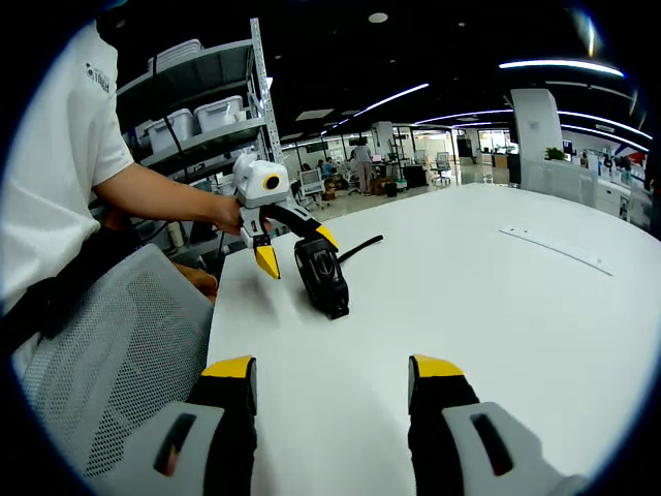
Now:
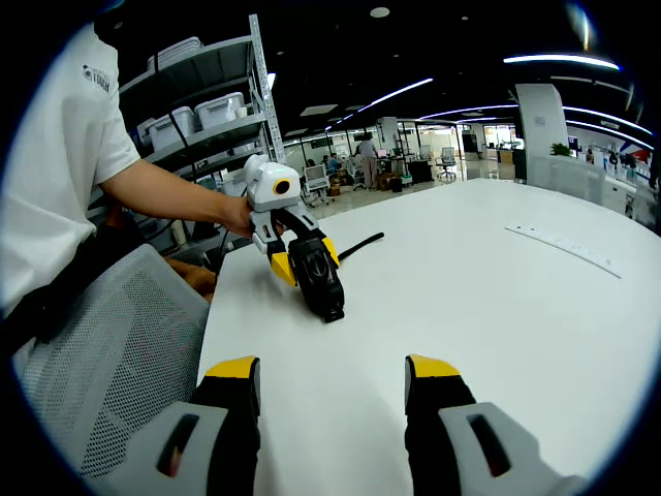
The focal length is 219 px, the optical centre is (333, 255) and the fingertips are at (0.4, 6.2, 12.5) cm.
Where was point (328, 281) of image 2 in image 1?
[334, 279]
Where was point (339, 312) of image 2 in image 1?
[344, 308]
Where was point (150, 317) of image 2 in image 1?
[154, 317]
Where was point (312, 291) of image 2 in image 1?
[318, 290]
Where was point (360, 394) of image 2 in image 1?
[359, 396]
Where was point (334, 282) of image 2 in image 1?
[338, 280]
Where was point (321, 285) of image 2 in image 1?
[327, 283]
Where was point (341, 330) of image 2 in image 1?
[343, 329]
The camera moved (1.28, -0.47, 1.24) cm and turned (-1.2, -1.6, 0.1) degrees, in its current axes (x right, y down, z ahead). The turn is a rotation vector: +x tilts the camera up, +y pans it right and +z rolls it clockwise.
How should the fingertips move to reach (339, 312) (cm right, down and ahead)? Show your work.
In image 1: (344, 308)
Lens distortion: small
Corrected for the turn = (344, 308) rotated by (1.2, 1.6, -0.1) degrees = (350, 303)
Parallax in x = 350 - 339 = 11 px
Pixels from centre = 350 - 333 = 17 px
Depth = (focal length × move right - pixels from centre × move ahead) / parallax = (219 × 1.28 - 17 × 1.24) / 11 = (280.32 - 21.08) / 11 = 259.24 / 11 = 23.6 cm
Right of the camera ≈ 0.6 cm
Down from the camera ≈ 6.3 cm
From the fingertips = (right, down, depth) - fingertips = (0.6, 6.3, 23.6) - (0.4, 6.2, 12.5) = (0.2, 0.1, 11.1) cm
Between the fingers? no
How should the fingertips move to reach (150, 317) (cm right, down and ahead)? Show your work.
In image 1: (154, 317)
Lens distortion: too large to triangulate
Estimated depth ≈ 20.5 cm
Right of the camera ≈ -24.4 cm
Down from the camera ≈ 8.3 cm
From the fingertips = (right, down, depth) - fingertips = (-24.4, 8.3, 20.5) - (0.4, 6.2, 12.5) = (-24.8, 2.1, 8.0) cm
Between the fingers? no
